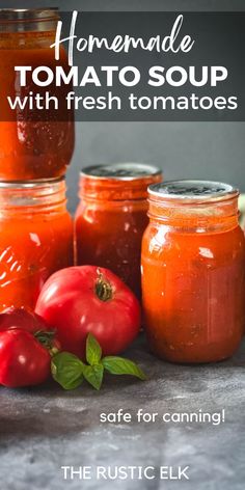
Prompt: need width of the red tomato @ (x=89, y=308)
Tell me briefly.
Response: The width of the red tomato @ (x=89, y=308) is 0.08 m.

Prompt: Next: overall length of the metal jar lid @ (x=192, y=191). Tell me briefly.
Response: Judging from the image, the metal jar lid @ (x=192, y=191) is about 0.07 m long.

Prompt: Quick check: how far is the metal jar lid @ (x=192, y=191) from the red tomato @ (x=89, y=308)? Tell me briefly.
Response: distance from the metal jar lid @ (x=192, y=191) to the red tomato @ (x=89, y=308) is roughly 0.12 m

